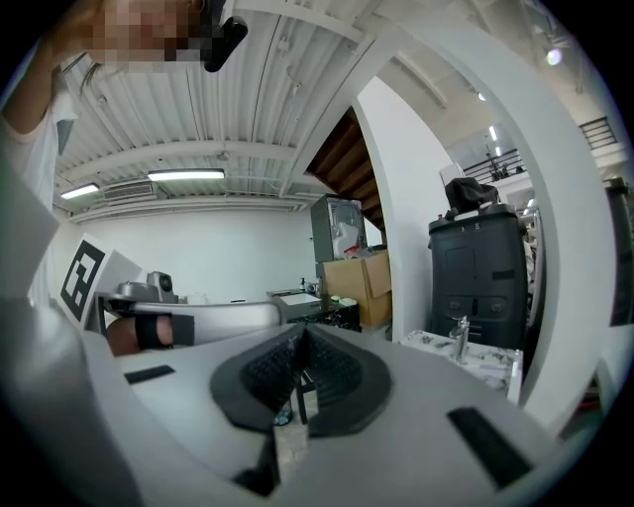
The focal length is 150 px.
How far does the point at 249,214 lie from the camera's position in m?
3.078

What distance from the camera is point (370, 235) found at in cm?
282.8

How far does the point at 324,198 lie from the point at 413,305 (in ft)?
4.749

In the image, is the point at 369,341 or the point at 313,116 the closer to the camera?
the point at 369,341

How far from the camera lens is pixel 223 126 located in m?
1.317

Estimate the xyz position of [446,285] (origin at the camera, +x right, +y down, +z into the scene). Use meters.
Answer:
(0.754, 0.183, 0.646)

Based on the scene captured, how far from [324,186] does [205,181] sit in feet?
7.336

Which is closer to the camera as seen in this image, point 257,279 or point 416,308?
point 416,308

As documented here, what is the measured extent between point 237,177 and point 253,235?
1.200 m

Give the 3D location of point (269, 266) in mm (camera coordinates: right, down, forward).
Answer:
(-840, 305, 3100)

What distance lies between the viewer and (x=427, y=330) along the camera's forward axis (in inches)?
36.23

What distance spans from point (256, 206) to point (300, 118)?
1.991m

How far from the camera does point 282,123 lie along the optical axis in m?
1.474

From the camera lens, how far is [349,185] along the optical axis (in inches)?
88.34

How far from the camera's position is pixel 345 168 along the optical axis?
2021 mm

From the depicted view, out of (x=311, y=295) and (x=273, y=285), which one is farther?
(x=273, y=285)

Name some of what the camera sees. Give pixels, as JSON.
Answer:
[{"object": "faucet", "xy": [458, 338]}]

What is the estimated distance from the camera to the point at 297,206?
331.7 centimetres
